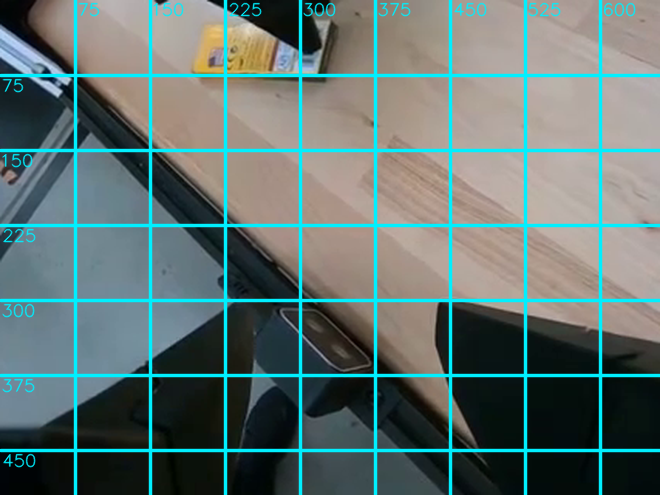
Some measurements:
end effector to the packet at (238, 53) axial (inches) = 10.4
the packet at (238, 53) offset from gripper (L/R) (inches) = 2.2 left
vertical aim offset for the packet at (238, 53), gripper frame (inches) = 2.1 up
